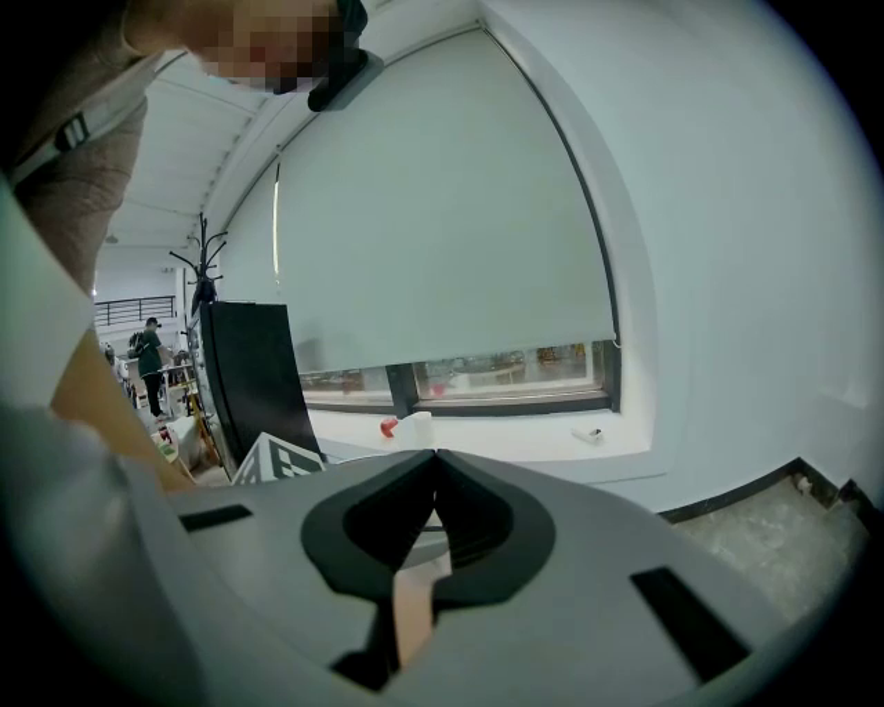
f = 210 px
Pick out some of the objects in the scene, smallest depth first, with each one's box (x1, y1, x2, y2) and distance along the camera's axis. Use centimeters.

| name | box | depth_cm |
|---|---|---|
| small white object | [572, 428, 604, 445] | 51.9 |
| grey roller blind | [278, 32, 613, 371] | 70.1 |
| small white object | [394, 411, 435, 450] | 73.7 |

